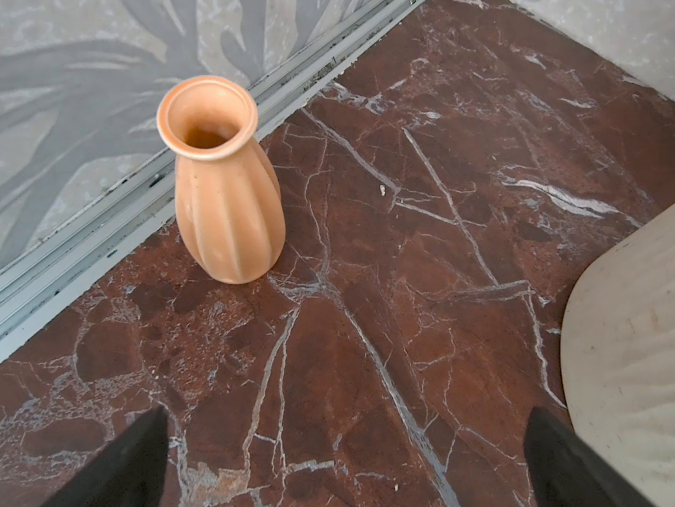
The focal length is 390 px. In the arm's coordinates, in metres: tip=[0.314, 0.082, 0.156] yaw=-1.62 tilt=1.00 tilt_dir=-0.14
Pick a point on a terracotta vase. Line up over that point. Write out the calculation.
Terracotta vase: pixel (229, 216)
Going straight down, the gripper lands at: (303, 447)
Offset right in the picture ≈ -0.044 m
Offset up in the picture ≈ 0.087 m
Picture right, in the arm's axes = (cos(yaw), sin(yaw)) = (cos(-1.62), sin(-1.62)) = (-0.049, -0.999)
Picture up, in the arm's axes = (-sin(yaw), cos(yaw)) = (0.999, -0.049)
Move = offset right × picture right + offset up × picture up = -0.044 × (-0.049, -0.999) + 0.087 × (0.999, -0.049) = (0.089, 0.040) m
New position = tip + move = (0.314, 0.082) + (0.089, 0.040) = (0.403, 0.122) m
Distance to move = √(0.089² + 0.040²) = 0.098 m
Already lined up (within 0.02 m)? 0.098 ≥ 0.02, so no
